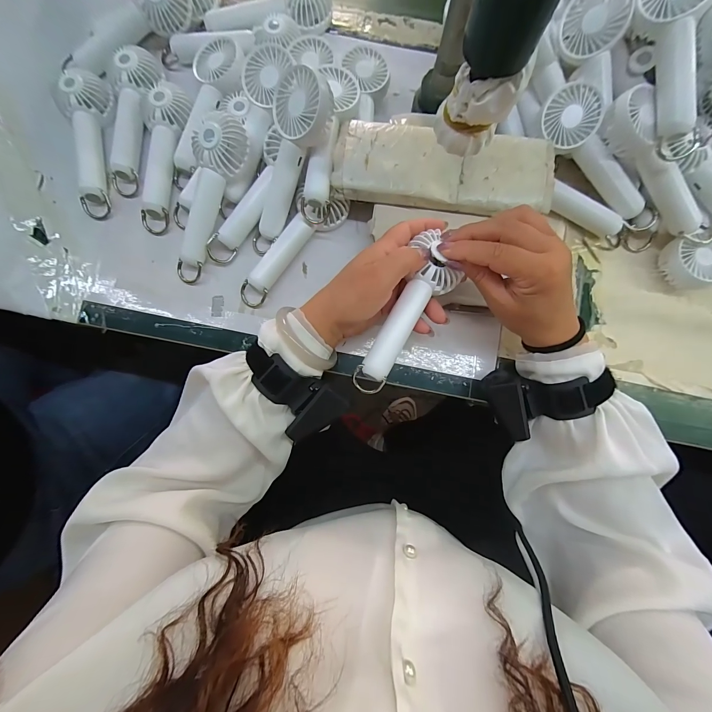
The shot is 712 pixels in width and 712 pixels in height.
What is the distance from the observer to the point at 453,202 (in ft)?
1.010

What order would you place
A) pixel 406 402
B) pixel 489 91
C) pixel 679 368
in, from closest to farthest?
pixel 489 91
pixel 679 368
pixel 406 402

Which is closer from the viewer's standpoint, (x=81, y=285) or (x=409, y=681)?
(x=409, y=681)

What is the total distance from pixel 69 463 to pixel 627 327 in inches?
30.01

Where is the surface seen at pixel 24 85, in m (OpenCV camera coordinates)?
(-0.391, -0.320, 0.370)

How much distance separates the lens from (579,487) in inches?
11.35

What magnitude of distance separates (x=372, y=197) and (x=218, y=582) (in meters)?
0.337

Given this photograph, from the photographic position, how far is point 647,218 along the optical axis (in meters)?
0.332

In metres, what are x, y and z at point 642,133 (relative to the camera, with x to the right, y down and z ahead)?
(0.273, -0.212, 0.298)

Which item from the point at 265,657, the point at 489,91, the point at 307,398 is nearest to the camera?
the point at 265,657

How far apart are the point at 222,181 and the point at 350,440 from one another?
390mm

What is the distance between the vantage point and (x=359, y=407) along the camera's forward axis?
0.943 meters

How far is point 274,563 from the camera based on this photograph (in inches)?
8.12

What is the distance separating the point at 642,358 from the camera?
0.335 m

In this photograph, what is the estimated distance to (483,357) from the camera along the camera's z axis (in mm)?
337

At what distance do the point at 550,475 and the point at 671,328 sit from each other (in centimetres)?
22.1

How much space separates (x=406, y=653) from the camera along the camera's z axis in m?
0.184

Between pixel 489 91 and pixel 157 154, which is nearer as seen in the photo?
pixel 489 91

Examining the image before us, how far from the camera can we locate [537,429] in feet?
1.013

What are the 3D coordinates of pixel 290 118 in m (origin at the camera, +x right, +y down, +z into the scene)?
(-0.061, -0.220, 0.290)

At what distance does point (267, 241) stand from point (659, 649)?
0.458m

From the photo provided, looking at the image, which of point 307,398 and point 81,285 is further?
point 81,285

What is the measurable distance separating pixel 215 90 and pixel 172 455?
38.9 centimetres
